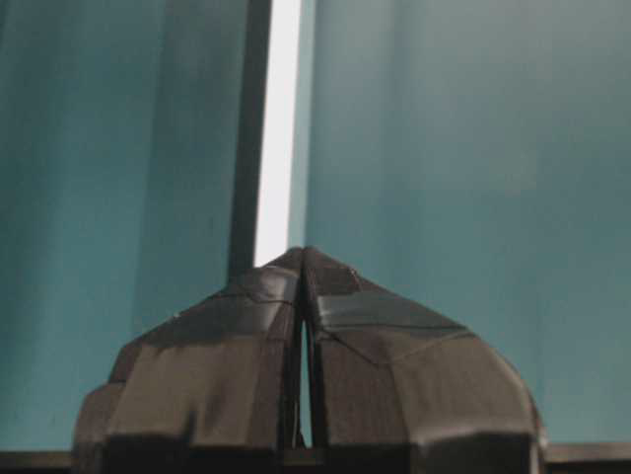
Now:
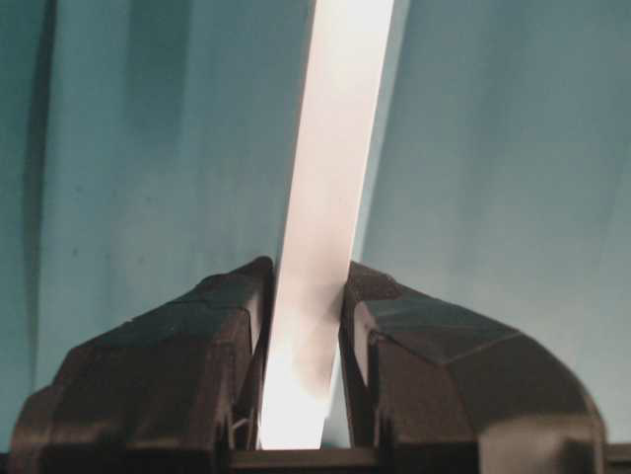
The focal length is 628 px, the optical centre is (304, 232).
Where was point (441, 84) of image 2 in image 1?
[349, 236]
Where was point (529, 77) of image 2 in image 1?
[434, 221]
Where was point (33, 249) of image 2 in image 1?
out of view
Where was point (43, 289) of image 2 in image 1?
out of view
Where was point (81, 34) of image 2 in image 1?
out of view
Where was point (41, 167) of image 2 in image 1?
out of view
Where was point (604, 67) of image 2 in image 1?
[503, 205]
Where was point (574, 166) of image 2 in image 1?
[497, 303]
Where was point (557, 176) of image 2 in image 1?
[482, 315]
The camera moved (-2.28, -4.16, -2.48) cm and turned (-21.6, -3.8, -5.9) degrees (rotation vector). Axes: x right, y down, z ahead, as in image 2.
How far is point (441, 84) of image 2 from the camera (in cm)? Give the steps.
Match in image 1: (349, 236)
Lens distortion: small
Without the rotation = (349, 236) rotated by (21.6, 3.8, 5.9) degrees = (409, -5)
Parallax in y = -5 - 84 = -89 px
Pixels from centre = -5 - 232 = -237 px
Depth = (focal length * move down - pixels from centre * move ahead) / parallax = (628 * (-4.16) - (-237) * (-2.48)) / (-89) = (-2612.48 - 587.76) / (-89) = -3200.24 / (-89) = 36.0 cm
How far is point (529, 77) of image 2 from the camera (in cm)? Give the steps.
Match in image 1: (434, 221)
Lens distortion: small
Without the rotation = (434, 221) rotated by (21.6, 3.8, 5.9) degrees = (504, -14)
Parallax in y = -14 - 77 = -91 px
Pixels from centre = -14 - 232 = -246 px
Depth = (focal length * move down - pixels from centre * move ahead) / parallax = (628 * (-4.16) - (-246) * (-2.48)) / (-91) = (-2612.48 - 610.08) / (-91) = -3222.56 / (-91) = 35.4 cm
